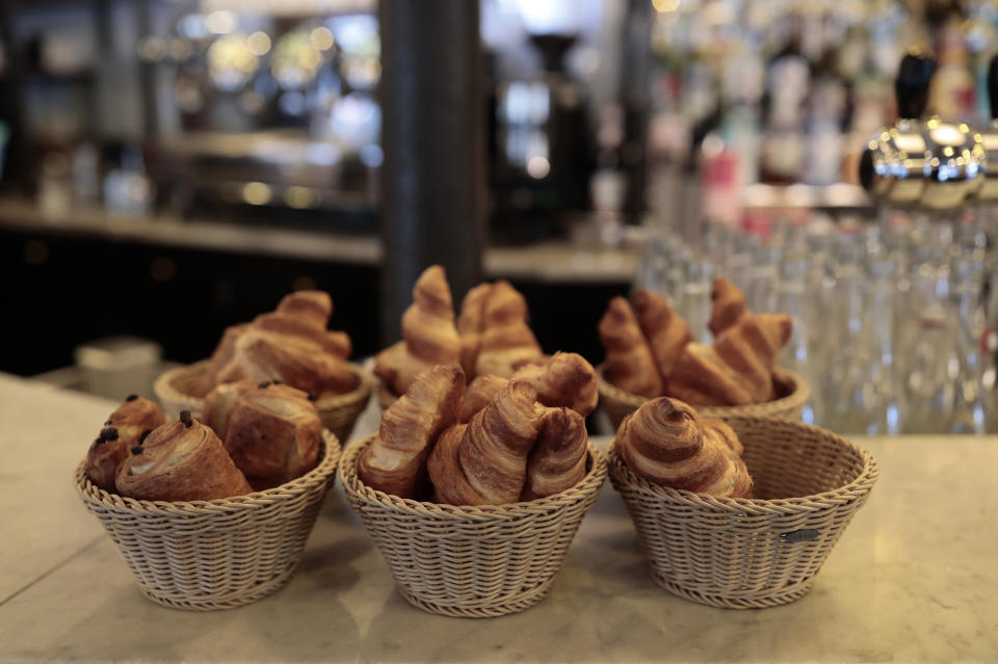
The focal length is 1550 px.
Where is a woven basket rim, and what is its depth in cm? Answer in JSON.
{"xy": [757, 502], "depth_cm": 113.4}
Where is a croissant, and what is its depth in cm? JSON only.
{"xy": [285, 347], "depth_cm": 135.6}
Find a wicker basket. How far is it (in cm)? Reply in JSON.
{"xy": [753, 526], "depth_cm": 113.4}
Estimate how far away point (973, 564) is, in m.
1.24
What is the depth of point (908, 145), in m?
1.34
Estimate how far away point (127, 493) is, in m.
1.13
